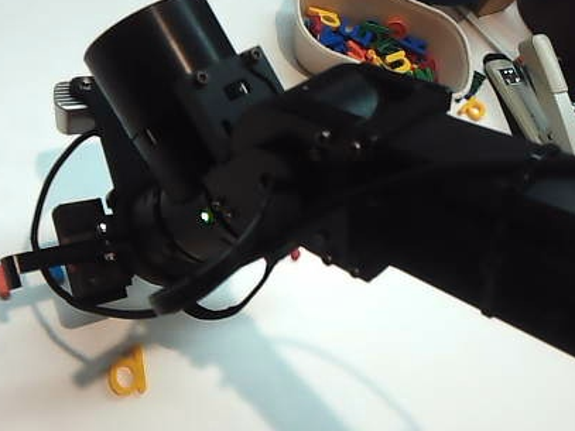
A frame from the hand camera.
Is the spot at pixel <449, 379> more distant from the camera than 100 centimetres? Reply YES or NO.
NO
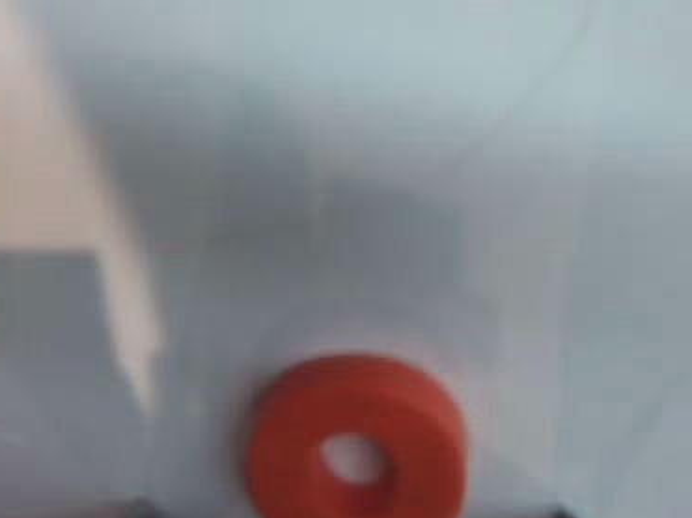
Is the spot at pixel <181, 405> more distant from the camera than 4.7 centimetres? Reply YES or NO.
YES
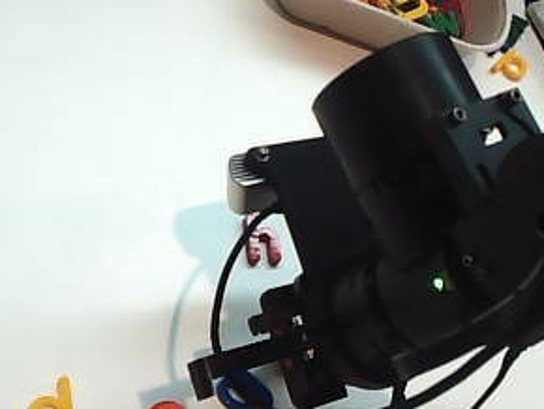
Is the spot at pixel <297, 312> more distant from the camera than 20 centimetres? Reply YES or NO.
YES
